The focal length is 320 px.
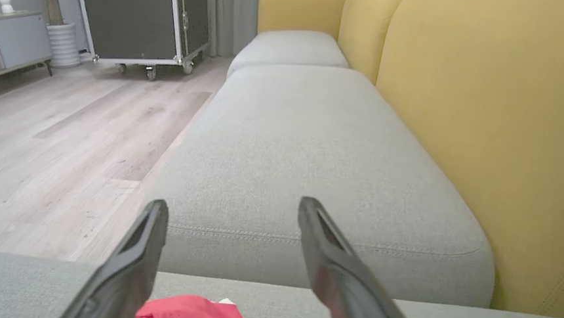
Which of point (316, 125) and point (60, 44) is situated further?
point (60, 44)

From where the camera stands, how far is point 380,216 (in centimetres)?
49.9

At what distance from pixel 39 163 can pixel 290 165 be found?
122.3 cm

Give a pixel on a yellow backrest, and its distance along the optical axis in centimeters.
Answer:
(529, 117), 51.4 centimeters

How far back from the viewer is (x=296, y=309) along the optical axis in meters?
0.315

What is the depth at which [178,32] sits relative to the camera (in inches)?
88.72

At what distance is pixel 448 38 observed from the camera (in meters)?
0.819

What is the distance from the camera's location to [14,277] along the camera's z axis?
303mm

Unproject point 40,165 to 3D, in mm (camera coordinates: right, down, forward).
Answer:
(-1002, 21, 1210)

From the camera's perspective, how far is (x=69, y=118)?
1670 millimetres

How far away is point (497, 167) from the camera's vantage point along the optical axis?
0.565 meters

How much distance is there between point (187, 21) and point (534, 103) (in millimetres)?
2340

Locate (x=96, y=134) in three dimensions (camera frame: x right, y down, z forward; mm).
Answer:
(-917, -127, 1500)

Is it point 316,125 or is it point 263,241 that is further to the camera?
point 316,125

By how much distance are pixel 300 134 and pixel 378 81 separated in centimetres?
79.3

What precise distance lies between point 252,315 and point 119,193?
0.959 metres

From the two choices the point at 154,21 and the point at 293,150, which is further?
the point at 154,21

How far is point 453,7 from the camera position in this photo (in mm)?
840
